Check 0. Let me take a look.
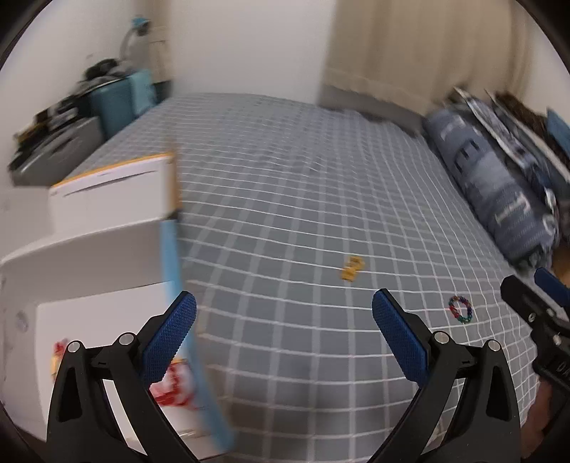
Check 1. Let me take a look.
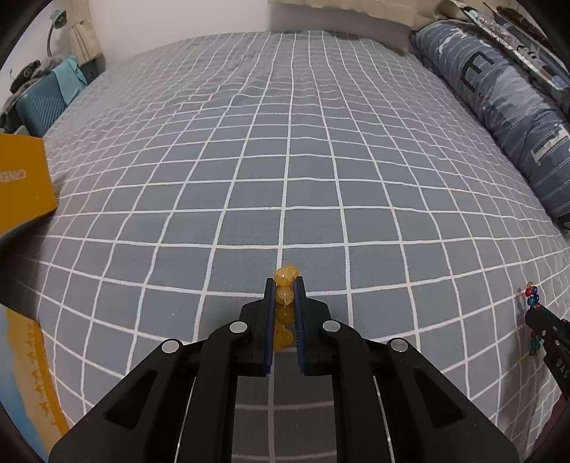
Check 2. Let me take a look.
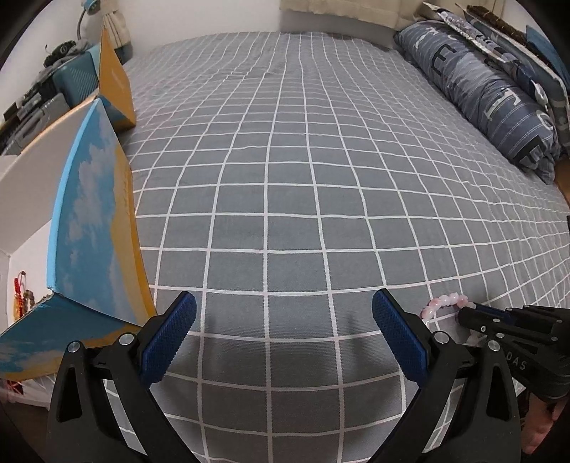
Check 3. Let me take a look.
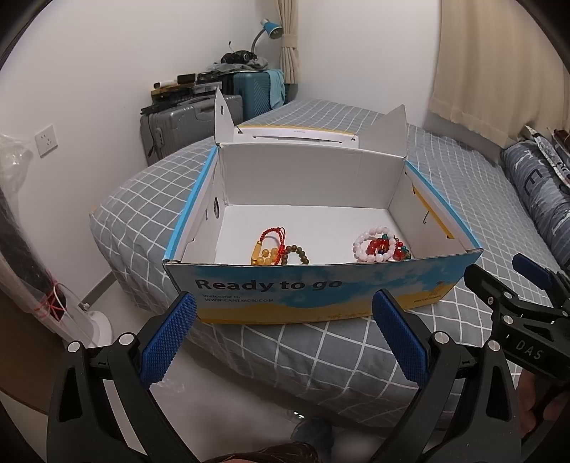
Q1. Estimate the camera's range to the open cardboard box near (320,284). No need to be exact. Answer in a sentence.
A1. The open cardboard box near (320,284) sits 18 cm from the camera.

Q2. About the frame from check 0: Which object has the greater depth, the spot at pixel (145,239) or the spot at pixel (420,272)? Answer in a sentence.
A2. Of the spot at pixel (145,239) and the spot at pixel (420,272), the camera is farther from the spot at pixel (420,272).

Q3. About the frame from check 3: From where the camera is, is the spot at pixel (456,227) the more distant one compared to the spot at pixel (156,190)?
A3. No.

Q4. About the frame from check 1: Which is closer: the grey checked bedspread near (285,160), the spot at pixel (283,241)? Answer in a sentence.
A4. In the comparison between the grey checked bedspread near (285,160) and the spot at pixel (283,241), the closer to the camera is the spot at pixel (283,241).

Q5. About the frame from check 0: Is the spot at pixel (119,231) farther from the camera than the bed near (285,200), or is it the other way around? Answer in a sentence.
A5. Of the spot at pixel (119,231) and the bed near (285,200), the one farther from the camera is the bed near (285,200).

